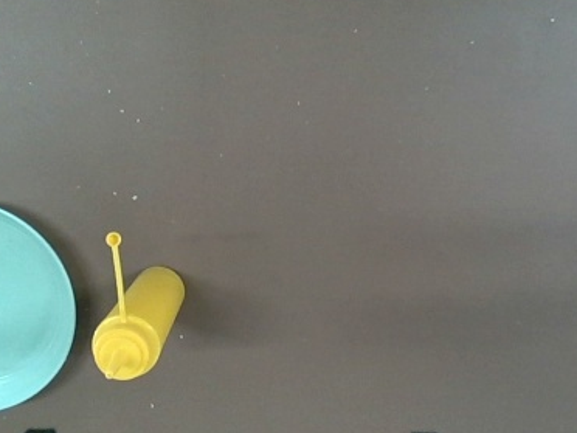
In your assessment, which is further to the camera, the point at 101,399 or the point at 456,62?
the point at 101,399

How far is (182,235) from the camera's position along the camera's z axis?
0.55 meters

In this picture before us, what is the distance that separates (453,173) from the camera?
547mm

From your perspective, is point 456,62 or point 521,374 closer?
point 456,62

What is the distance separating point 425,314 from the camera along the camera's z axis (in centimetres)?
56.7

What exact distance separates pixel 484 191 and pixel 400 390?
8.08 inches

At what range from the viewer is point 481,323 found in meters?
0.57

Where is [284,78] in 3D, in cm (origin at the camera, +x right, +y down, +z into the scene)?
(-0.3, -12.1, 52.7)

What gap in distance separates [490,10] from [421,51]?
2.75 inches

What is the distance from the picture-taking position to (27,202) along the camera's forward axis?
1.754 ft

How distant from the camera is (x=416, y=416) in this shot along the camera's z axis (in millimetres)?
584

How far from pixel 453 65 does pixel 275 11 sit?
0.535 ft

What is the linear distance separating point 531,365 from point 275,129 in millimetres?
335

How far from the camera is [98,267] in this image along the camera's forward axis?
1.796ft

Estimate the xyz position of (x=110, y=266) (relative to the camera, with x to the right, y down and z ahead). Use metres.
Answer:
(-0.163, 0.046, 0.548)

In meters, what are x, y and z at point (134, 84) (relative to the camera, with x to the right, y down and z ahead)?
(-0.134, -0.115, 0.523)

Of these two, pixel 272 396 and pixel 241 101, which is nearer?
pixel 241 101

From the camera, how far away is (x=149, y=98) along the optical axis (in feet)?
1.72

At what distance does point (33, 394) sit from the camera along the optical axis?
1.848 ft

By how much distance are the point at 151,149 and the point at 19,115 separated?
0.389ft

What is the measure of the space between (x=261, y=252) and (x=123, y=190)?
13.6 centimetres
